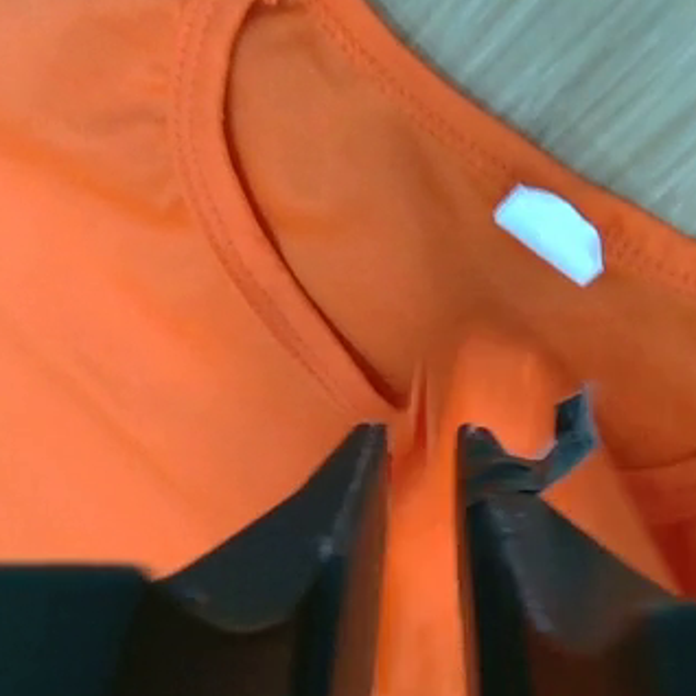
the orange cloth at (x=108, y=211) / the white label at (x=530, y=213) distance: 4.7 in.
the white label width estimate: 0.5 in.
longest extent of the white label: 1.1 in.
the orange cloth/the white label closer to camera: The white label.
